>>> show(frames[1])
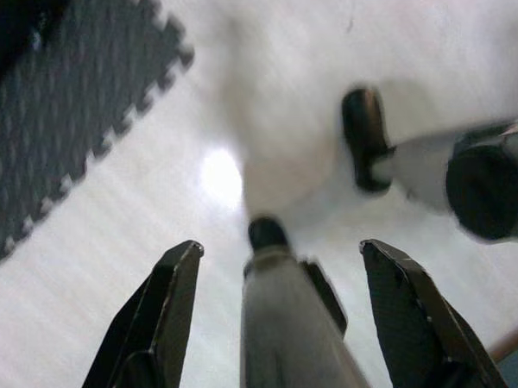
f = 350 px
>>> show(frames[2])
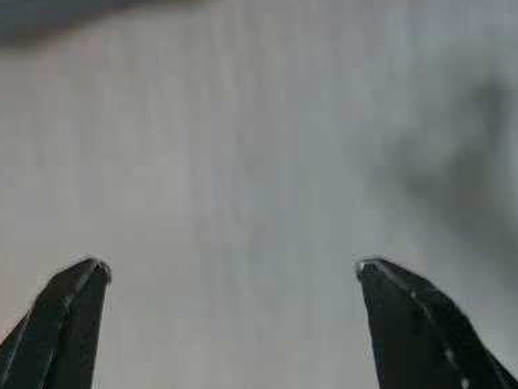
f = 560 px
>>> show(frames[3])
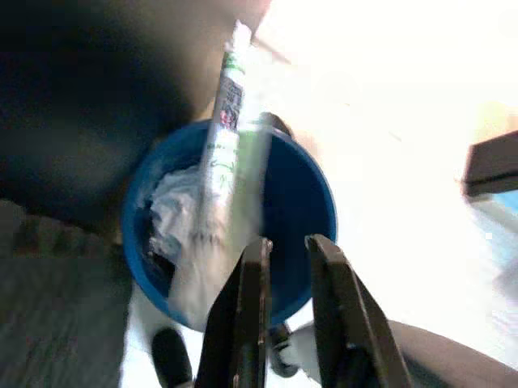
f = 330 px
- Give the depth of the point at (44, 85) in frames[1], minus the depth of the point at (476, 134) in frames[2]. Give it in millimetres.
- 84 mm
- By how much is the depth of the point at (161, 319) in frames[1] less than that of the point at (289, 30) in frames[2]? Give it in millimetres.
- 459 mm
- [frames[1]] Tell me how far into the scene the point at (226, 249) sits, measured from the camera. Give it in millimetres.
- 628 mm
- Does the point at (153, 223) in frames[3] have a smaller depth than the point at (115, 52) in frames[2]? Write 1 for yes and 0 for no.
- 1
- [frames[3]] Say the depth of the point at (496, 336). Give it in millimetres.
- 850 mm
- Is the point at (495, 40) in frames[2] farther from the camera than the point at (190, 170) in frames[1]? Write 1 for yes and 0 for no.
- 0
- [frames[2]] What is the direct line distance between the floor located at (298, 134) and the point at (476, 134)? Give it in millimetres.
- 155 mm
